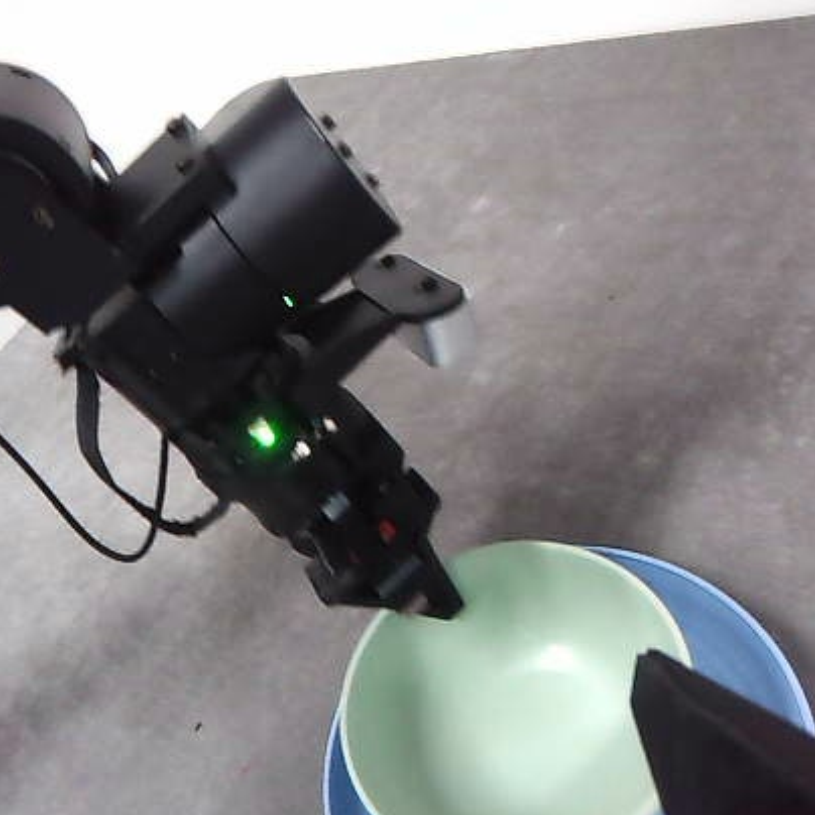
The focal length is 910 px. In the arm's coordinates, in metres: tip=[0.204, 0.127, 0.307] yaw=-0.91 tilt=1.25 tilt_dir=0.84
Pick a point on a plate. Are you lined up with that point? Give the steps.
Plate: at (745, 656)
Spot straight below the gripper: below the picture
Error right in the picture ~ 0.066 m
Error up in the picture ~ 0.148 m
Picture right, in the arm's axes = (cos(yaw), sin(yaw)) = (cos(-0.91), sin(-0.91)) = (0.614, -0.790)
Picture up, in the arm's axes = (-sin(yaw), cos(yaw)) = (0.790, 0.614)
Move = error right * picture right + error up * picture up = 0.066 * (0.614, -0.790) + 0.148 * (0.790, 0.614) = (0.157, 0.039) m
New position = tip + move = (0.204, 0.127) + (0.157, 0.039) = (0.361, 0.166) m
Length of the move = sqrt(0.157**2 + 0.039**2) = 0.162 m
Lined up (within 0.02 m)? 0.162 >= 0.02, so no
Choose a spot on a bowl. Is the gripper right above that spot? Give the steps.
Bowl: at (515, 731)
Spot straight below the gripper: below the picture
Error right in the picture ~ -0.031 m
Error up in the picture ~ 0.139 m
Picture right, in the arm's axes = (cos(yaw), sin(yaw)) = (cos(-0.91), sin(-0.91)) = (0.614, -0.790)
Picture up, in the arm's axes = (-sin(yaw), cos(yaw)) = (0.790, 0.614)
Move = error right * picture right + error up * picture up = -0.031 * (0.614, -0.790) + 0.139 * (0.790, 0.614) = (0.091, 0.110) m
New position = tip + move = (0.204, 0.127) + (0.091, 0.110) = (0.295, 0.237) m
Length of the move = sqrt(0.091**2 + 0.110**2) = 0.143 m
Lined up (within 0.02 m)? 0.143 >= 0.02, so no
